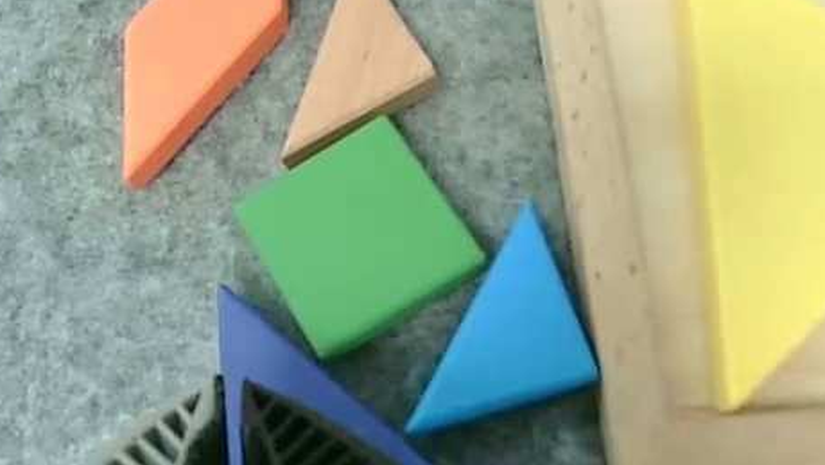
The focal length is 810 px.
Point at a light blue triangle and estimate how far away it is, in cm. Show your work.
Location: (512, 329)
Opposite edges: (465, 316), (591, 383)
Size in the image = sqrt((591 - 465)**2 + (383 - 316)**2) = 143 px
Real size ~ 2.3 cm
Distance = focal length * real size / size in the image = 810 * 2.3 / 143 = 13.0 cm
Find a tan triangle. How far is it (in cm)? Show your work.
Location: (359, 61)
Opposite edges: (317, 56), (426, 96)
Size in the image = sqrt((426 - 317)**2 + (96 - 56)**2) = 116 px
Real size ~ 2.3 cm
Distance = focal length * real size / size in the image = 810 * 2.3 / 116 = 16.1 cm
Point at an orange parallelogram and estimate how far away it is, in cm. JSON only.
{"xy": [203, 24], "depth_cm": 17.2}
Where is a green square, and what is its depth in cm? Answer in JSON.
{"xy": [359, 232], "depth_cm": 14.8}
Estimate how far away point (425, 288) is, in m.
0.145
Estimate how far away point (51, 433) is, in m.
0.158
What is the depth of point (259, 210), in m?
0.151
